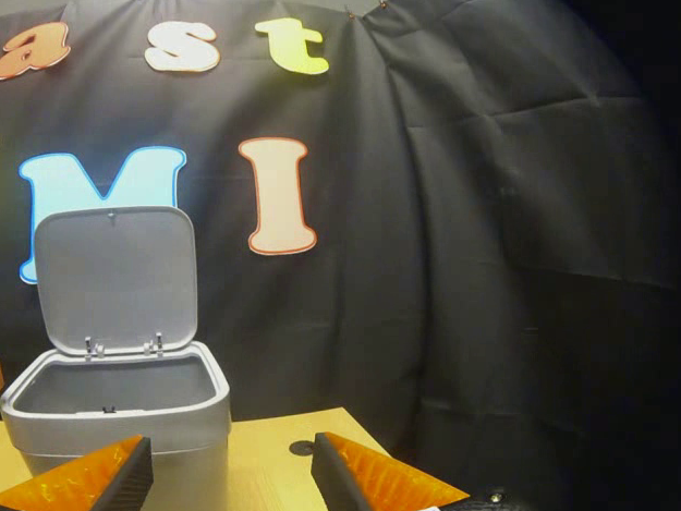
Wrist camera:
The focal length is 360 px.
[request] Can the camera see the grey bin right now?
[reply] yes
